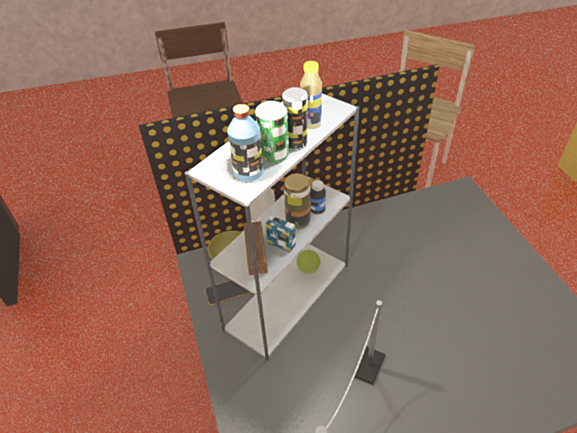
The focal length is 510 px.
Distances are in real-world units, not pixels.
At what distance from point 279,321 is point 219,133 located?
77.2cm

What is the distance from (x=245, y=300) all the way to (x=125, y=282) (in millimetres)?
1394

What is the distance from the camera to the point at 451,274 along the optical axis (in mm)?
1688

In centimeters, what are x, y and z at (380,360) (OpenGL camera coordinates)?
(26.8, -41.7, -146.4)

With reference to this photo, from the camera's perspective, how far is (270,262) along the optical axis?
1.340 m

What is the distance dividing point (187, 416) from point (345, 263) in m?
1.123

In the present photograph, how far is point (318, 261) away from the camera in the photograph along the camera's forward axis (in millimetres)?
1667

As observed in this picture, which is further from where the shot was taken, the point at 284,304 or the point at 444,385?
the point at 284,304

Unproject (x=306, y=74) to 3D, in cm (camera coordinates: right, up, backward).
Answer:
(4.1, 31.6, -113.0)

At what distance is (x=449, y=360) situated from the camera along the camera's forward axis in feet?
4.824

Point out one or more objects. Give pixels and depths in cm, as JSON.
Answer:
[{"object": "phone", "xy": [225, 292], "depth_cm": 166.3}, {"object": "block", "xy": [259, 248], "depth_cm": 131.2}, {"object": "box", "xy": [280, 234], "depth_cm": 132.6}, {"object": "can", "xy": [297, 116], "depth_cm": 109.8}]

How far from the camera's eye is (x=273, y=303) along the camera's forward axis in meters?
1.623

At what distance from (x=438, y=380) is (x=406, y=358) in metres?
0.108

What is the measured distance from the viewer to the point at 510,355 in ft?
4.827

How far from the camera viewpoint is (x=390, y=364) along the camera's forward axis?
1.469m

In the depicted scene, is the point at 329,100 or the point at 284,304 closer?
the point at 329,100

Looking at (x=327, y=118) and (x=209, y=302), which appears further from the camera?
(x=209, y=302)

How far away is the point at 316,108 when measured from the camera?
1.180 metres
